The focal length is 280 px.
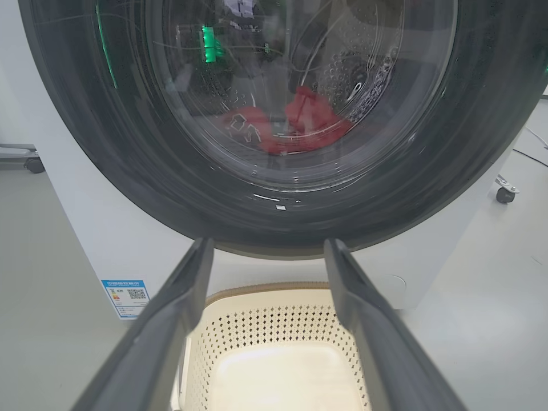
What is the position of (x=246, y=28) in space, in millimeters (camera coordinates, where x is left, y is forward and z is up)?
(30, 316, 197)

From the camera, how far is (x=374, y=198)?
334mm

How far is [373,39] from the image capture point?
324 millimetres

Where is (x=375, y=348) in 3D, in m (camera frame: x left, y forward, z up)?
(-0.023, 0.060, -0.032)

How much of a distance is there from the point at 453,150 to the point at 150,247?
1.301ft

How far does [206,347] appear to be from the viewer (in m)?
0.416

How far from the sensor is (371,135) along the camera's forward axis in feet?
1.146

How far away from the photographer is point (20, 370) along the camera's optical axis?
1.383 ft

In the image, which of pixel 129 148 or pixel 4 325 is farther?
pixel 4 325

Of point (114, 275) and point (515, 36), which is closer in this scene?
point (515, 36)

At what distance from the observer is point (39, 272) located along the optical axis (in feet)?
1.954

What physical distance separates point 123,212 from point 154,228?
43 mm

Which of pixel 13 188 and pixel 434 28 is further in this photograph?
pixel 13 188

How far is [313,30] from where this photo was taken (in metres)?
0.327

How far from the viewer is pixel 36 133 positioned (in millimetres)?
288

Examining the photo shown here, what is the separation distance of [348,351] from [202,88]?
461mm

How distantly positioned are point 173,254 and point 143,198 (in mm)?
120

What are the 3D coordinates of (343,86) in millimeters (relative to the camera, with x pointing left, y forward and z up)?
(-91, 370, 155)

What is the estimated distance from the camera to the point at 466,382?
0.454 m

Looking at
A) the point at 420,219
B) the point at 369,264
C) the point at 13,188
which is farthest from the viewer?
the point at 13,188

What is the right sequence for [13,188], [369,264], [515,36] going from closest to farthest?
[515,36] < [369,264] < [13,188]

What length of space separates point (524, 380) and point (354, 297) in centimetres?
64.9

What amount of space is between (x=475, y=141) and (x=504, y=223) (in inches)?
31.39
